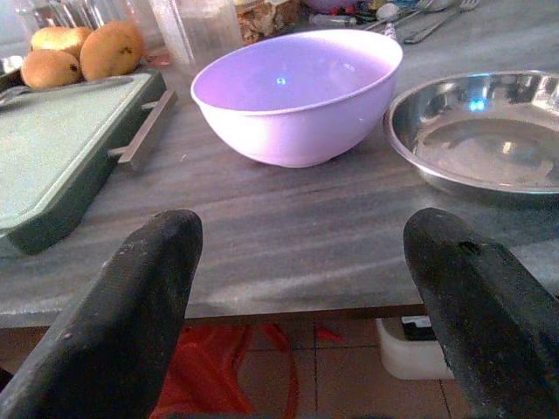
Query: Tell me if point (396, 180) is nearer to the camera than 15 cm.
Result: No
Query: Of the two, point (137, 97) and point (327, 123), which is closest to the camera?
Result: Point (327, 123)
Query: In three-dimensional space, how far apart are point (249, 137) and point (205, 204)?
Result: 6.0 cm
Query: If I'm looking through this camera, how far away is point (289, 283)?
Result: 17.7 cm
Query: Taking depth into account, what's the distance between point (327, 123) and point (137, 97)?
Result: 25.4 cm
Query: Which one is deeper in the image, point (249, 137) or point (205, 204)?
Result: Point (205, 204)
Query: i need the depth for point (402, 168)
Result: 22.7 cm
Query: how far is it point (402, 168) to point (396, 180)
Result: 1.3 cm
